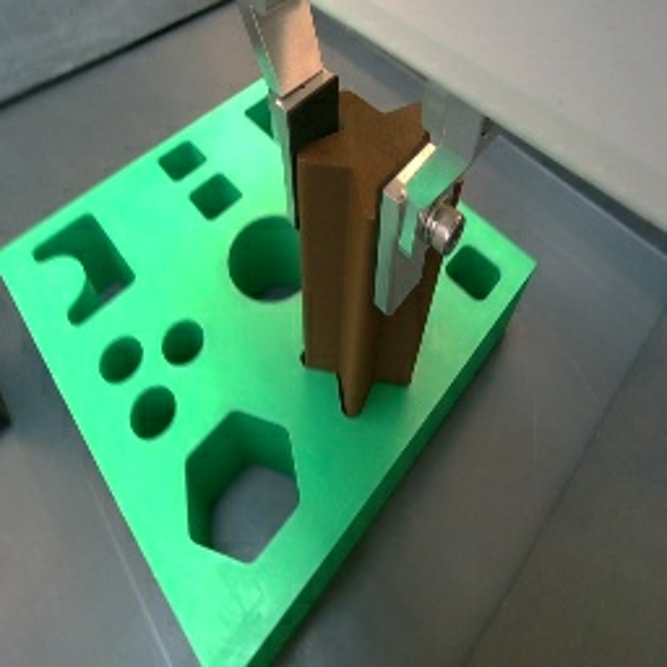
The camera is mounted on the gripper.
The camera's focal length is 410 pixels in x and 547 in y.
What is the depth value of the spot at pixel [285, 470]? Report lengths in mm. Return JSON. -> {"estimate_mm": 232}
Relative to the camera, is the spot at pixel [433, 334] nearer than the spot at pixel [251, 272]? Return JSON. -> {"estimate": true}
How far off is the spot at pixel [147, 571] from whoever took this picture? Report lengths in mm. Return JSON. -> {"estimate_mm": 212}
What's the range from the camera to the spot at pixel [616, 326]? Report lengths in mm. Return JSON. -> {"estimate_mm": 286}
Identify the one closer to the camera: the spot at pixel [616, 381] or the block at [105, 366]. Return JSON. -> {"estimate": "block at [105, 366]"}
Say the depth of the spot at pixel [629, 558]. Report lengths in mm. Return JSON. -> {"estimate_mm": 210}
